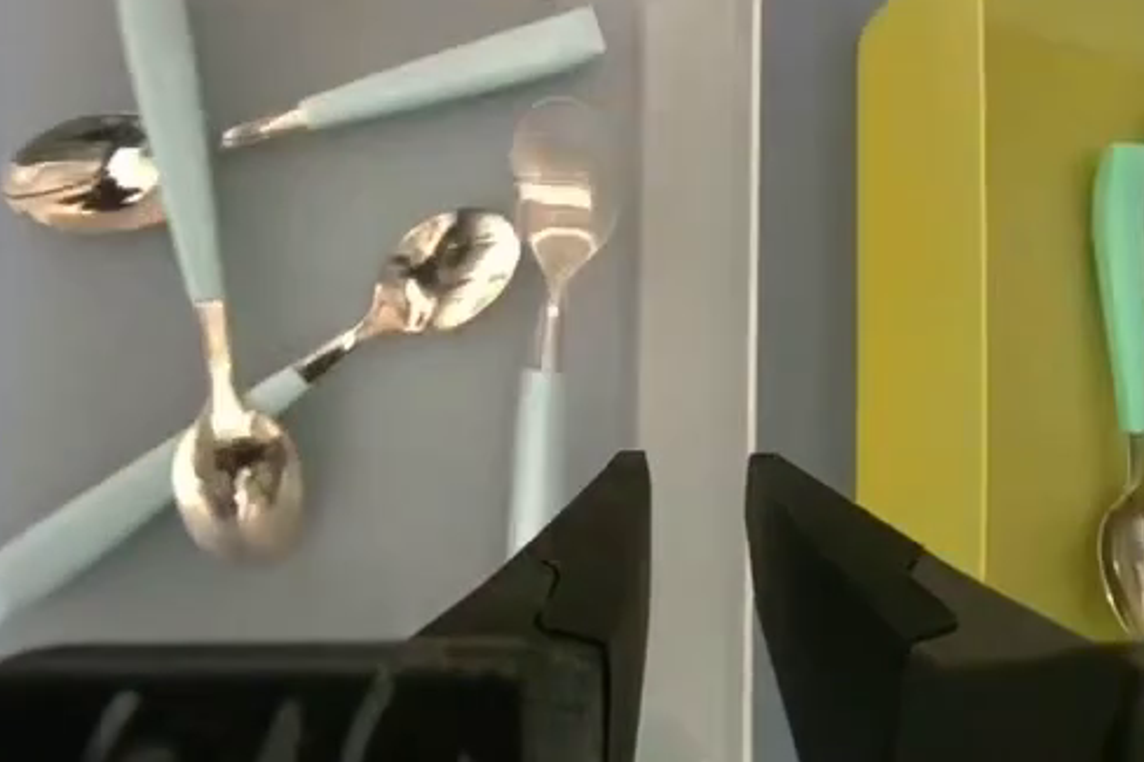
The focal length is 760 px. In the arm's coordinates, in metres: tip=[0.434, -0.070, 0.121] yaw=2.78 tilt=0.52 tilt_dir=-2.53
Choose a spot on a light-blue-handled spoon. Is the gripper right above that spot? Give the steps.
Light-blue-handled spoon: at (566, 214)
Going straight down, the gripper lands at: (542, 445)
Error right in the picture ~ 0.006 m
Error up in the picture ~ 0.069 m
Picture right, in the arm's axes = (cos(yaw), sin(yaw)) = (cos(2.78), sin(2.78)) = (-0.935, 0.354)
Picture up, in the arm's axes = (-sin(yaw), cos(yaw)) = (-0.354, -0.935)
Move = error right * picture right + error up * picture up = 0.006 * (-0.935, 0.354) + 0.069 * (-0.354, -0.935) = (-0.030, -0.062) m
Goal = tip + move = (0.434, -0.070) + (-0.030, -0.062) = (0.404, -0.132) m
Length of the move = sqrt((-0.030)**2 + (-0.062)**2) = 0.069 m
Lined up (within 0.02 m)? 0.069 >= 0.02, so no
